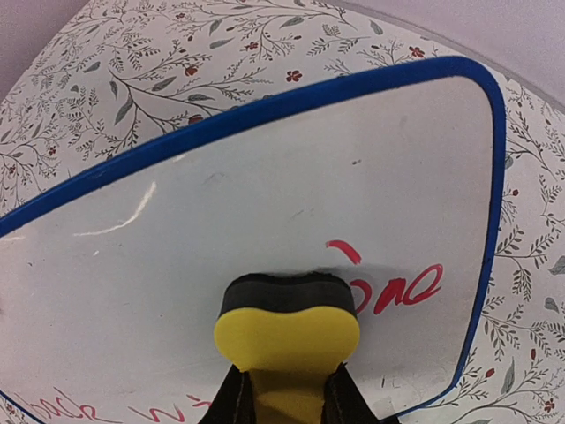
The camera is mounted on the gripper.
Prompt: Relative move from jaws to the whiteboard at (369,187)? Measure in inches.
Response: Right by 0.8 inches, up by 2.3 inches, forward by 0.4 inches

